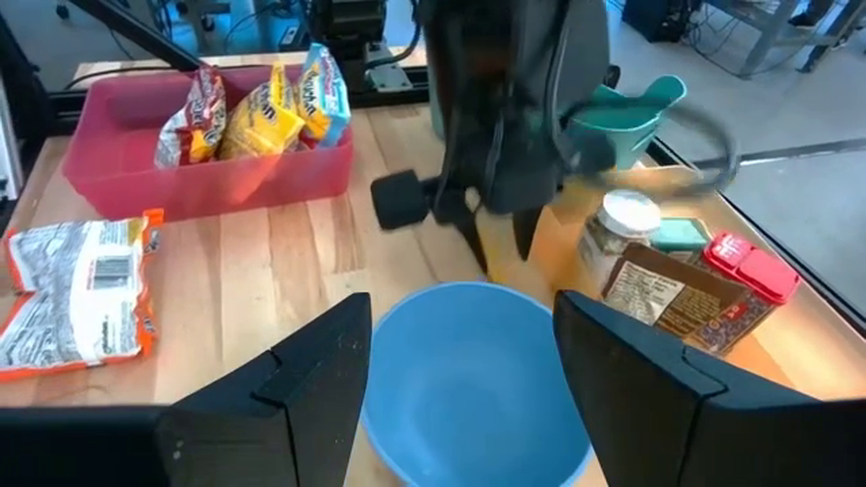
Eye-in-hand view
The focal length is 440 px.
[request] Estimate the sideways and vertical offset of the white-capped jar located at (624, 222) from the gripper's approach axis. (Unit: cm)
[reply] 13.3 to the right, 4.8 down
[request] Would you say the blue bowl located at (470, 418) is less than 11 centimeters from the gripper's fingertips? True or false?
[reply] false
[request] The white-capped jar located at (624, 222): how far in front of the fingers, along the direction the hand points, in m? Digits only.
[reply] 0.217
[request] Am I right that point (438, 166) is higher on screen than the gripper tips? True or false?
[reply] true
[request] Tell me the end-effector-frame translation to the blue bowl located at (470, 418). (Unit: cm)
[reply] 1.7 to the right, 17.6 down, 15.6 forward
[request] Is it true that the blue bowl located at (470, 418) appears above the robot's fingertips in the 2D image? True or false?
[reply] false
